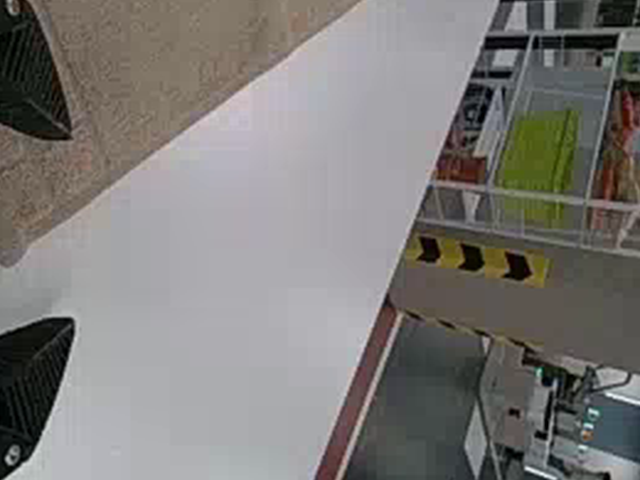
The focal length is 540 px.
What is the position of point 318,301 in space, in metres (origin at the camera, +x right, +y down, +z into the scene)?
(-0.002, 0.053, 0.466)

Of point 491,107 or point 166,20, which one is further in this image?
point 491,107

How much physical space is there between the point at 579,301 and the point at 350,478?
166.2 centimetres

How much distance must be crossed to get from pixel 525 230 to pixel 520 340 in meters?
1.142

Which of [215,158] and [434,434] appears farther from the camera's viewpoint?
[434,434]

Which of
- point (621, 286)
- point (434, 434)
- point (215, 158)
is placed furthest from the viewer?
point (434, 434)

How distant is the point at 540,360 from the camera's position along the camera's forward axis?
8.724 metres

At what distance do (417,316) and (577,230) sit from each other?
1.310m

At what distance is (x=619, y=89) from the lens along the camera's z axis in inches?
72.50

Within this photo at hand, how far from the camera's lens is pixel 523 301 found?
253.3 cm

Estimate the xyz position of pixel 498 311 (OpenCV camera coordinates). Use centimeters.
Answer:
(85.8, 34.5, 270.3)

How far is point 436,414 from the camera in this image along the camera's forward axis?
15.612ft

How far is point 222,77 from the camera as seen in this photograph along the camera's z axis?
0.319m

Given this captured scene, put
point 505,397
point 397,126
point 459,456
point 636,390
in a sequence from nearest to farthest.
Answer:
1. point 397,126
2. point 459,456
3. point 505,397
4. point 636,390

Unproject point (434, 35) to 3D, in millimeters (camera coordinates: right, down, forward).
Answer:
(126, -229, 605)

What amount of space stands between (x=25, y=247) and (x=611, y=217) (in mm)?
1759

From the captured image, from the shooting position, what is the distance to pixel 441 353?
452.6cm

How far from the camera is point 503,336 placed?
2.901 meters

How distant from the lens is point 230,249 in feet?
1.157

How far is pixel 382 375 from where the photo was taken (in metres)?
3.351

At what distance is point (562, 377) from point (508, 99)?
7.931m

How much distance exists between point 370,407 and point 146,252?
3.141 metres
